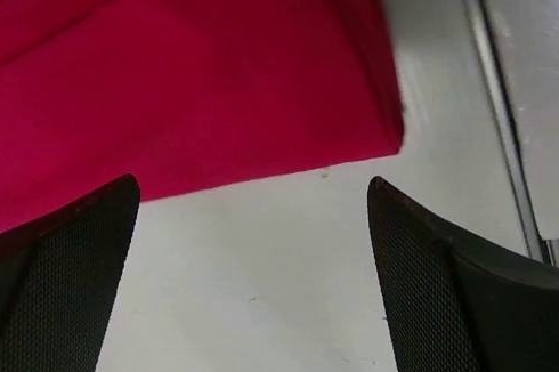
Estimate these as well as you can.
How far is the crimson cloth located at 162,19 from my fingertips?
Approximately 4.1 inches.
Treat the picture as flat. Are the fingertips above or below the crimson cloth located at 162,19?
Below.
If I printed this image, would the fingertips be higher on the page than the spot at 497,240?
Yes.
